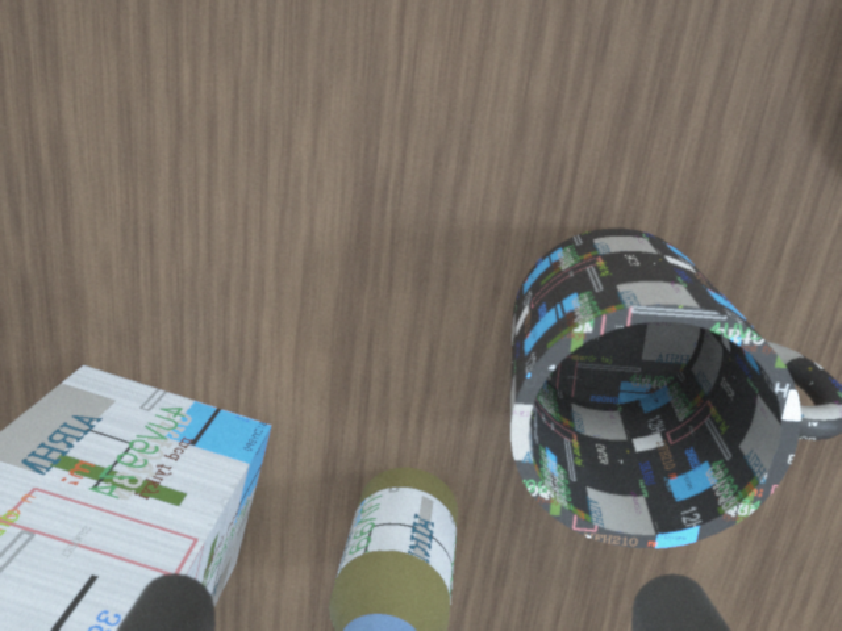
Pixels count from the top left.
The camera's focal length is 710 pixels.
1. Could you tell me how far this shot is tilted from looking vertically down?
22°
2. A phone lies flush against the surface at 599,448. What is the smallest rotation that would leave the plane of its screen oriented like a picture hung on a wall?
1°
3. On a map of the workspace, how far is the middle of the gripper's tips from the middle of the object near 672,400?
0.06 m
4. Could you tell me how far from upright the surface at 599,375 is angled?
90°
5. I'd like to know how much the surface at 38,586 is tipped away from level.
90°
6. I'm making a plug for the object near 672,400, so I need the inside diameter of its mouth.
0.07 m
